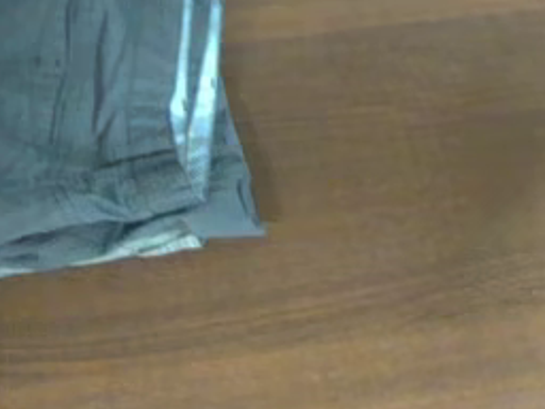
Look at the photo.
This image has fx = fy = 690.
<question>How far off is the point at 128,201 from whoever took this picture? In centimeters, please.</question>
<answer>around 52.8 centimeters</answer>
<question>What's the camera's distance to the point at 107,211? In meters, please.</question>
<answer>around 0.523 meters</answer>
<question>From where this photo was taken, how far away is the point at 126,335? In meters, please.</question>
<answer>around 0.557 meters</answer>
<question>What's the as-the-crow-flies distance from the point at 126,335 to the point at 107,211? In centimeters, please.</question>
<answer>around 10.2 centimeters</answer>
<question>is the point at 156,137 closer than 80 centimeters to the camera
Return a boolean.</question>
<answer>true</answer>
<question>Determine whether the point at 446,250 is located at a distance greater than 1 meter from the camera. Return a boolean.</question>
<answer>false</answer>
